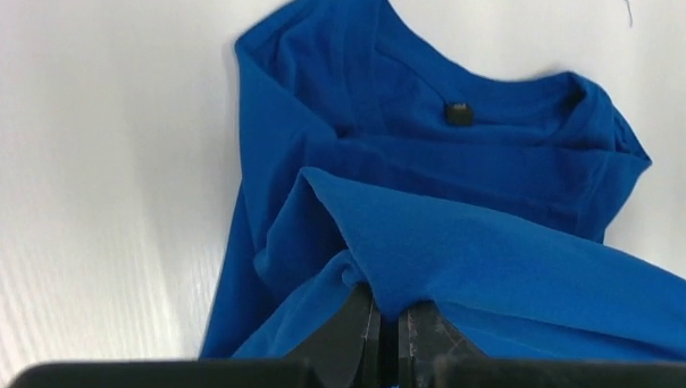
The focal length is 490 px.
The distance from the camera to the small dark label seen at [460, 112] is 288 mm.
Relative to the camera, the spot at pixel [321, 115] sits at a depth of 264 mm.
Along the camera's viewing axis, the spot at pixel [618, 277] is 188 mm out.
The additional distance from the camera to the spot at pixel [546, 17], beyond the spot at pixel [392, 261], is 172 mm.
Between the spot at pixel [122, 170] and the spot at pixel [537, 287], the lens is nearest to the spot at pixel [537, 287].
